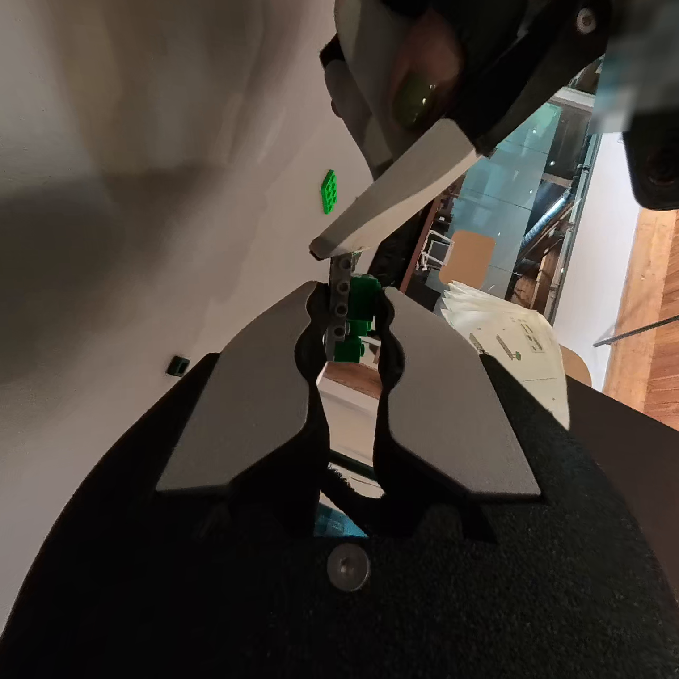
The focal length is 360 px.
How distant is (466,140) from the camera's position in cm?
9.4

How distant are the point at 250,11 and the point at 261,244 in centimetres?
9.6

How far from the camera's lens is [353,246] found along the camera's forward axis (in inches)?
4.58

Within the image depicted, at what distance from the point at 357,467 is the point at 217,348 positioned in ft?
4.676

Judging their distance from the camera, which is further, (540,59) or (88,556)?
(540,59)

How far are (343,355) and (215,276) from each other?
0.070 metres

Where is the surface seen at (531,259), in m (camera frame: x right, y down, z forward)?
(2.463, -1.043, 4.476)

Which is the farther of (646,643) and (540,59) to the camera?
(540,59)

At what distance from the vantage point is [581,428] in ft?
1.602

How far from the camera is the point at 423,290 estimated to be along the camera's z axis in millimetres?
2838

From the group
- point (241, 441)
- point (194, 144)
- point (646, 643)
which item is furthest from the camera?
point (194, 144)

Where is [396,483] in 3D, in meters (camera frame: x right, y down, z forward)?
(0.011, 0.028, 0.074)

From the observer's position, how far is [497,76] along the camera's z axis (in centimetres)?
8.9

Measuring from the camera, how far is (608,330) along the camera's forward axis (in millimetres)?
3905

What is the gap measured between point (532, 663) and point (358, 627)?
2.0cm

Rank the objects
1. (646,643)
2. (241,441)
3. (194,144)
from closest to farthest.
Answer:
(646,643)
(241,441)
(194,144)

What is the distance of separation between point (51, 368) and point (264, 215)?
0.375 ft

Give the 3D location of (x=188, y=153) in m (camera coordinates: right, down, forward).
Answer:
(-0.048, -0.059, 0.113)

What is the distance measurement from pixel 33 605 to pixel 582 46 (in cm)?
15.2

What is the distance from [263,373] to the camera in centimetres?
8.9

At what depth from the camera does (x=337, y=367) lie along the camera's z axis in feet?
8.460

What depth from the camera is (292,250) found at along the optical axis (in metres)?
0.238

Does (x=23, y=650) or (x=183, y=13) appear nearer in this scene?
(x=23, y=650)
